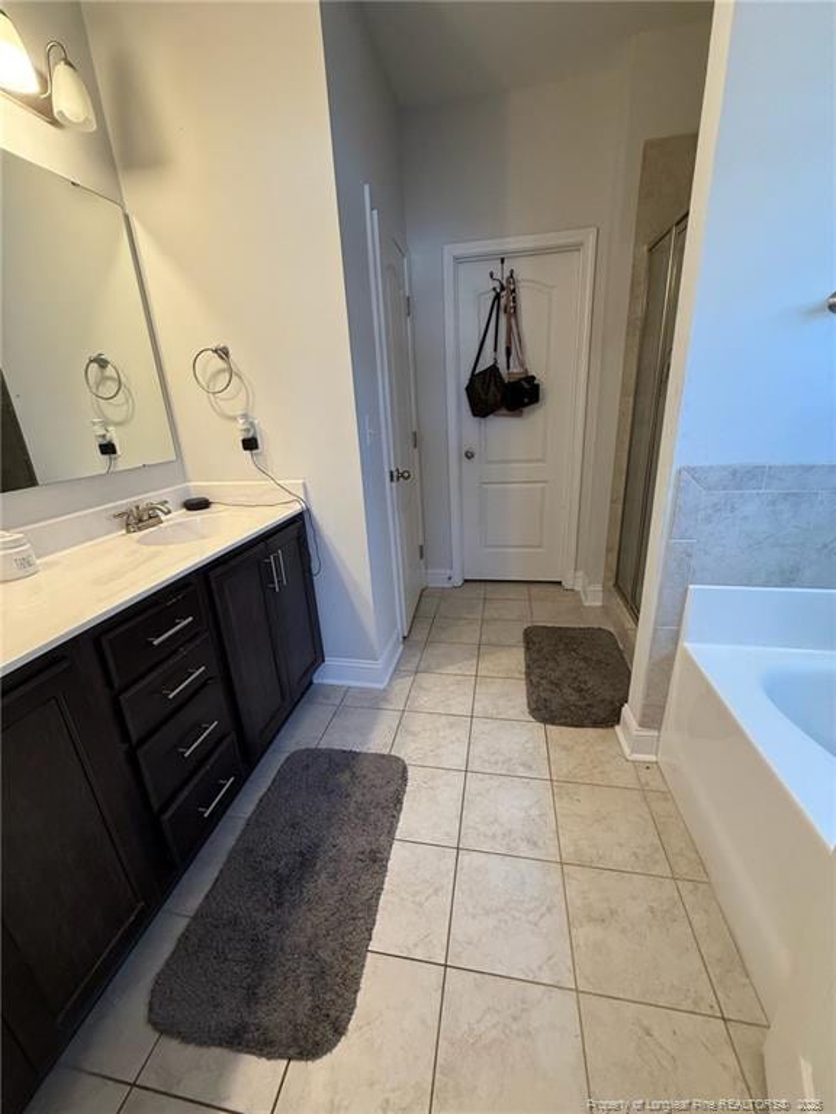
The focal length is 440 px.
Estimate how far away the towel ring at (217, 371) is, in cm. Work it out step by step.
Edge pixels: (213, 345), (213, 397)
Real size ~ 20.7 cm
Size in the image = 397 - 345 = 52 px
Depth = focal length * real size / size in the image = 440 * 20.7 / 52 = 175.2 cm
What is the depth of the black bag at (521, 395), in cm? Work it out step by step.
Edge pixels: (521, 374), (521, 412)
Real size ~ 22.8 cm
Size in the image = 412 - 374 = 38 px
Depth = focal length * real size / size in the image = 440 * 22.8 / 38 = 264.0 cm
